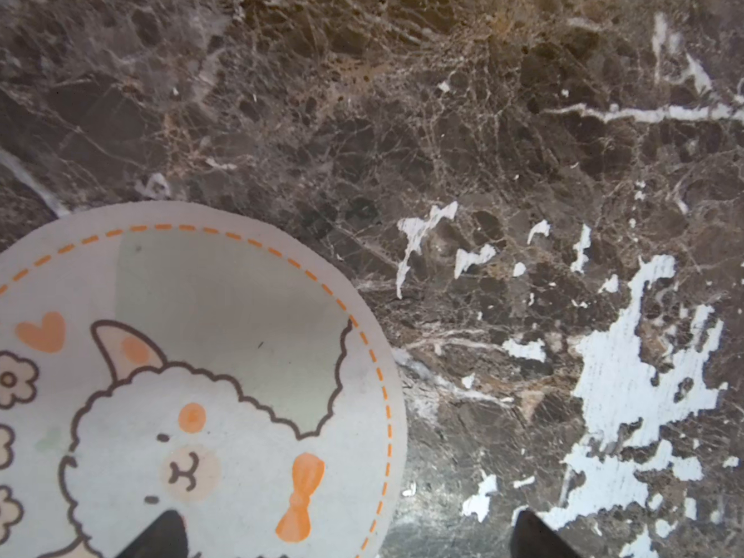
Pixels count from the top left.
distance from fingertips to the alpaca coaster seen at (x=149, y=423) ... 0.085 meters
